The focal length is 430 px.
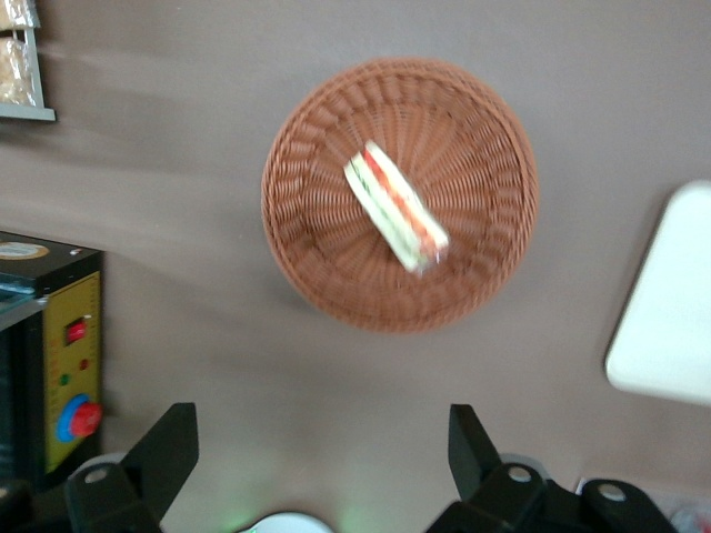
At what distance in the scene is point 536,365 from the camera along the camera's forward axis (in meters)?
0.571

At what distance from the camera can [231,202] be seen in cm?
51.9

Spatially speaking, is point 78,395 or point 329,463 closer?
point 78,395

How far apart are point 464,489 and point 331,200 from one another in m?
0.408

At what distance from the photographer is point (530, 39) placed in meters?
0.457

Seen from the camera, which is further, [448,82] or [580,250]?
[580,250]

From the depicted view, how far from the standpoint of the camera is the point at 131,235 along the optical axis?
535 millimetres

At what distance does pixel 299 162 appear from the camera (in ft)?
1.571

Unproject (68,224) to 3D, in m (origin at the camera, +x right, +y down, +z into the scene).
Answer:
(-0.361, -0.059, 0.533)

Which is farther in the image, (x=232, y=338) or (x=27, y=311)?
(x=232, y=338)

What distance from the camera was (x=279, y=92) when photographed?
1.576 ft

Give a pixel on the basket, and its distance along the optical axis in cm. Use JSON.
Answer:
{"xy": [333, 278], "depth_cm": 51.9}

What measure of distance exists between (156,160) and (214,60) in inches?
5.29

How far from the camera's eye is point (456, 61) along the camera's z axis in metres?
0.465

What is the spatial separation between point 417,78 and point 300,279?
245mm

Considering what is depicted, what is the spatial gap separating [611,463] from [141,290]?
0.692 metres

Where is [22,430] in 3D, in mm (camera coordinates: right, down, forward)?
(-366, 172, 468)

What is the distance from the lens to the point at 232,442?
62.1 centimetres
